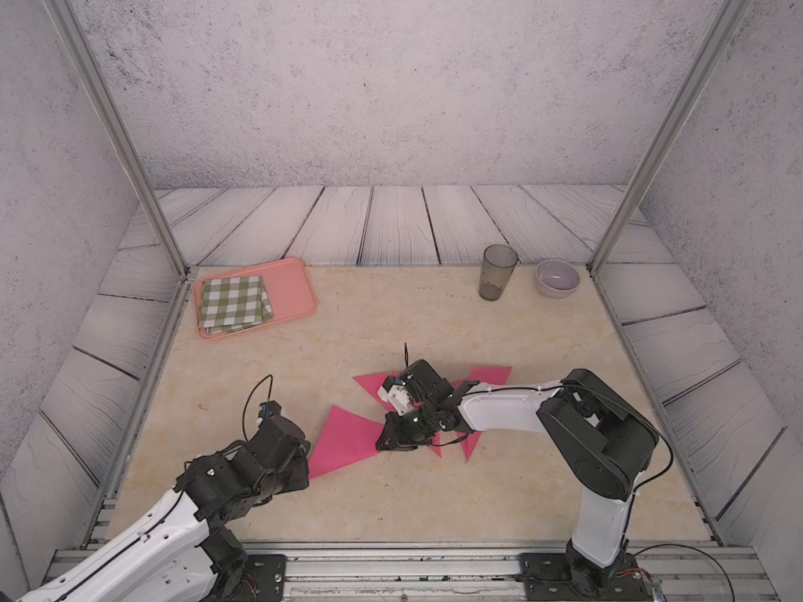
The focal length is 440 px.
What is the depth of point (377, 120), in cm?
96.1
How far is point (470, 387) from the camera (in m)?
0.712
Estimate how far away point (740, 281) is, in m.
0.794
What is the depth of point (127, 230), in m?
1.010
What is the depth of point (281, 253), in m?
1.244
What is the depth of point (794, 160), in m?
0.692
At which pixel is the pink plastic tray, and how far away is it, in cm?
(290, 283), 120.6 cm
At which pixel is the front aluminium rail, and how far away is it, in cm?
(317, 577), 75.8 cm
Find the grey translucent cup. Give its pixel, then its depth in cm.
(498, 264), 107.0 cm
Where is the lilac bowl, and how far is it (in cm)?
(554, 278), 116.5 cm
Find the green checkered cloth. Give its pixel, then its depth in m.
(226, 305), 1.139 m
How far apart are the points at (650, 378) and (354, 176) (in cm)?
86.4
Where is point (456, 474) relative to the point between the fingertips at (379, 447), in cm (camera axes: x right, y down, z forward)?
15.1, 4.2, -3.4
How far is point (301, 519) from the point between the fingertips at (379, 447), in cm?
20.0
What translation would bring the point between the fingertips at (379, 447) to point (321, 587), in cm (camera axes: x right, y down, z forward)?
-10.2, 18.2, -16.2
